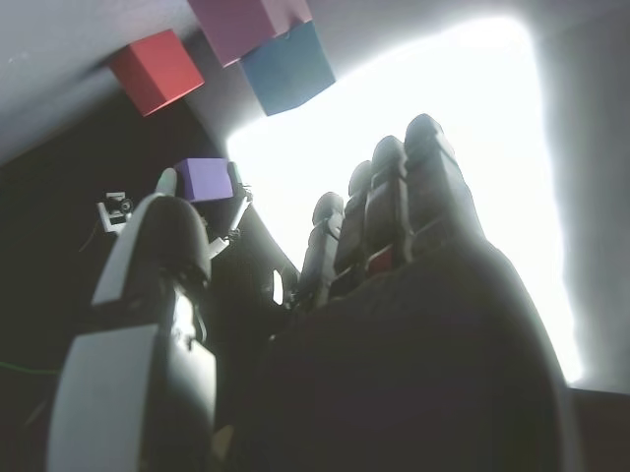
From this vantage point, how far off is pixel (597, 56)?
0.330 m
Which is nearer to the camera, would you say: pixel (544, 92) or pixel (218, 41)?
pixel (218, 41)
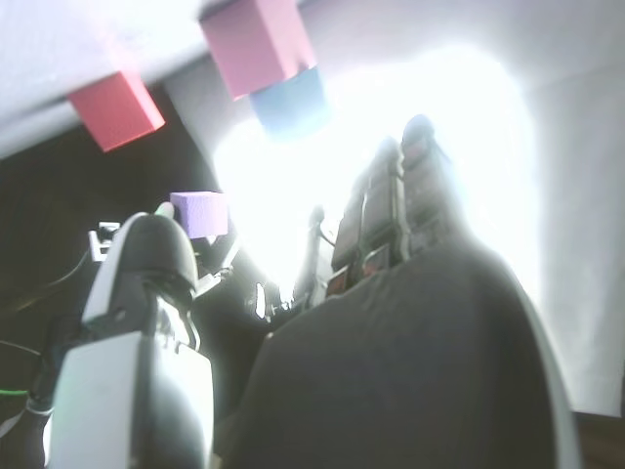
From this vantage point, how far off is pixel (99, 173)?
0.719 m
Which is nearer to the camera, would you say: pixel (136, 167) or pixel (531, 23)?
pixel (531, 23)
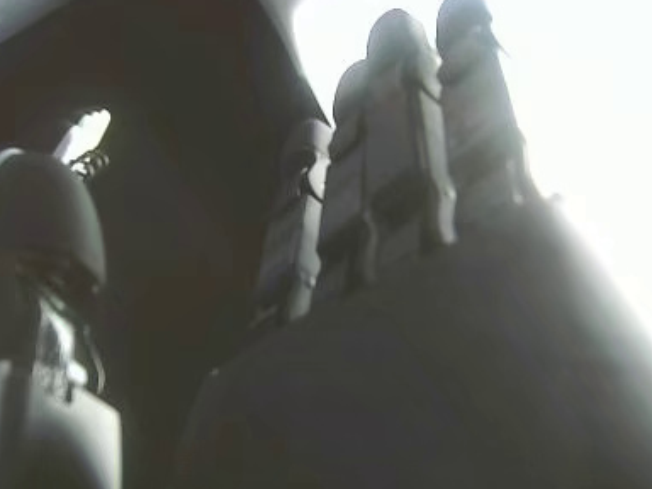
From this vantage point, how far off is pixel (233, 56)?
0.789 m
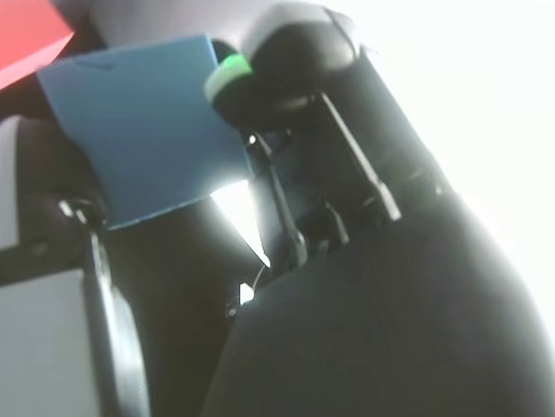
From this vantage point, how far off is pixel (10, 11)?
0.245 m
